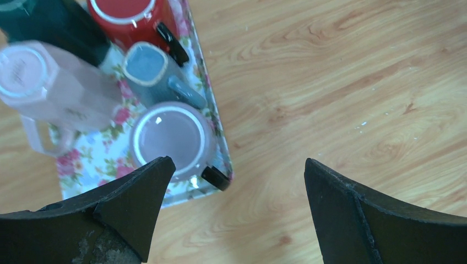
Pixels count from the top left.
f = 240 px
Would a gripper entering from the right border of the photo reach the floral tray at pixel (96, 162) sooner than one entering from the left border?
=> no
Ranked by vertical place in the image, with rank 1 nearest the top edge, which of the red mug or the handle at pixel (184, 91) has the higher-numbered rank?
=> the handle
When packing items in order from the camera's right side to its left side, would the gripper be packed before the handle?
=> yes
